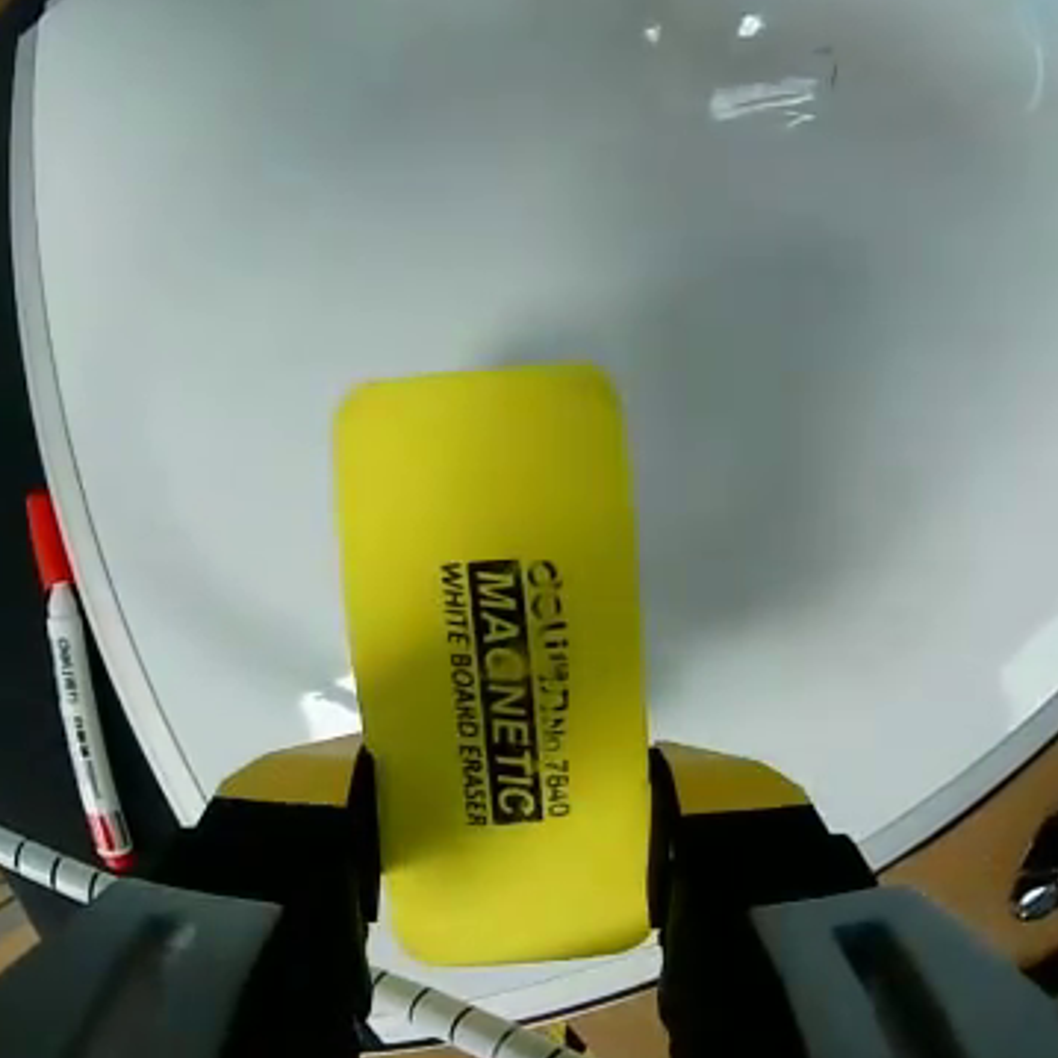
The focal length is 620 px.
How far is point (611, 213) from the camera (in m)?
0.185
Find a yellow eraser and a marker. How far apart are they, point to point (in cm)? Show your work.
Yellow eraser: at (481, 481), depth ≈ 9.9 cm
Marker: at (48, 552), depth ≈ 18.7 cm
Difference in the image plane ≈ 17.4 cm
Depth difference = 18.7 - 9.9 = 8.8 cm
Straight-line distance = sqrt(difference in the image plane^2 + depth difference^2) = sqrt(17.4^2 + 8.8^2) = 19.5 cm
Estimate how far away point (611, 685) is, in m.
0.095
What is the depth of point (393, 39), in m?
0.196
